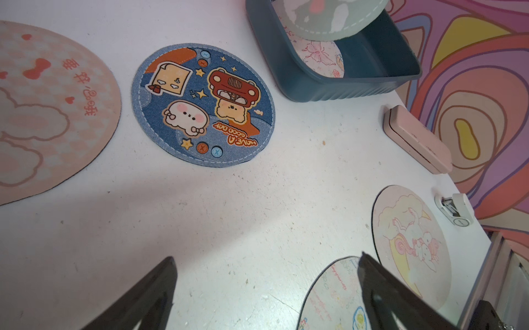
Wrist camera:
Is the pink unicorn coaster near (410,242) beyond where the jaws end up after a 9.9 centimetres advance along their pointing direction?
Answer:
Yes.
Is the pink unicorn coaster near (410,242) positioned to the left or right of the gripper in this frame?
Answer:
right
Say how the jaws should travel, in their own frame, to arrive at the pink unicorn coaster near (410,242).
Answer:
Right: 23.7 centimetres / down: 15.7 centimetres / forward: 15.0 centimetres.
